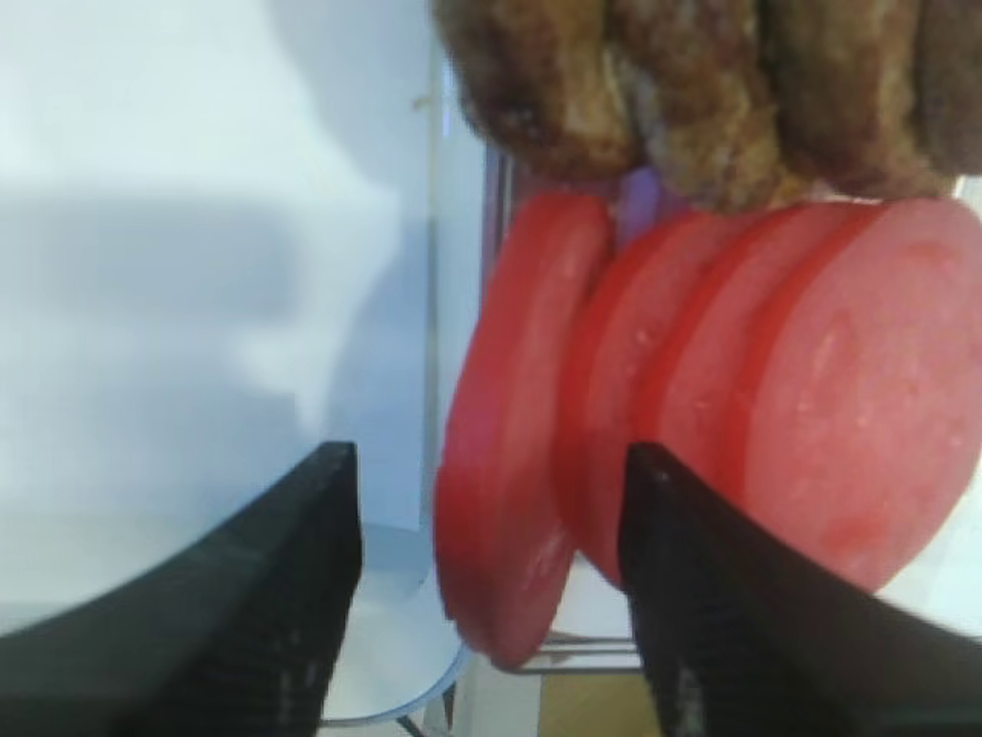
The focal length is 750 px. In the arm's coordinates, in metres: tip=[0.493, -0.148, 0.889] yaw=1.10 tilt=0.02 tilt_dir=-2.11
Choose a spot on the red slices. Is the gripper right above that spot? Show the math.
Red slices: at (514, 446)
Going straight down, the gripper lands at: (493, 553)
Gap right in the picture ≈ 0.003 m
Gap up in the picture ≈ 0.024 m
Picture right, in the arm's axes = (cos(yaw), sin(yaw)) = (cos(1.10), sin(1.10)) = (0.454, 0.891)
Picture up, in the arm's axes = (-sin(yaw), cos(yaw)) = (-0.891, 0.454)
Move = gap right * picture right + gap up * picture up = 0.003 * (0.454, 0.891) + 0.024 * (-0.891, 0.454) = (-0.020, 0.014) m
New position = tip + move = (0.493, -0.148) + (-0.020, 0.014) = (0.473, -0.134) m
Distance to move = sqrt((-0.020)^2 + 0.014^2) = 0.024 m
Lined up (within 0.02 m)? 0.024 >= 0.02, so no
